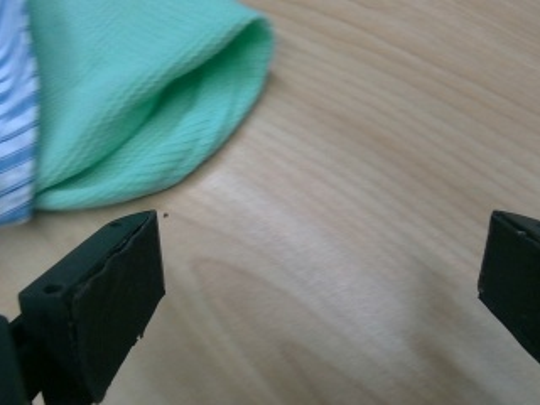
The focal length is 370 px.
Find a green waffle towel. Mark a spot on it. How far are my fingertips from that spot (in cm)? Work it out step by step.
Where the fingertips would meet: at (318, 223), depth ≈ 11.2 cm
Green waffle towel: at (154, 63), depth ≈ 12.9 cm
Forward = object depth - fingertip depth = 12.9 - 11.2 = 1.7 cm
Right of the fingertips ≈ -5.6 cm
Down from the fingertips ≈ -5.5 cm
Total distance = √(forward² + right² + down²) = √(1.7² + (-5.6)² + (-5.5)²) = 8.0 cm
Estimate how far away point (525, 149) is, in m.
0.134
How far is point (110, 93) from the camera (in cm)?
13.0
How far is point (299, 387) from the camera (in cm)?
10.5
